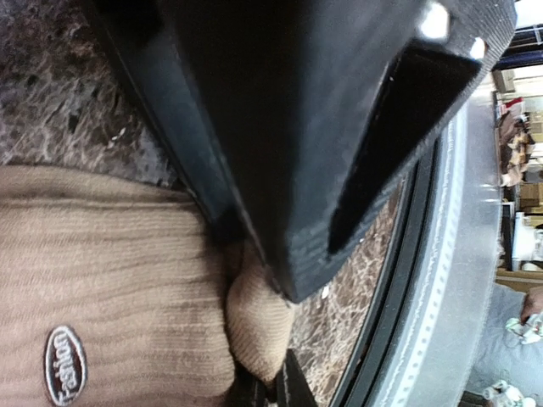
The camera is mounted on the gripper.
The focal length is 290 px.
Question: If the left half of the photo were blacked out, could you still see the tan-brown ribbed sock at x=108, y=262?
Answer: no

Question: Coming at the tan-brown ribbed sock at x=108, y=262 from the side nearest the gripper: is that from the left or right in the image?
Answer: right

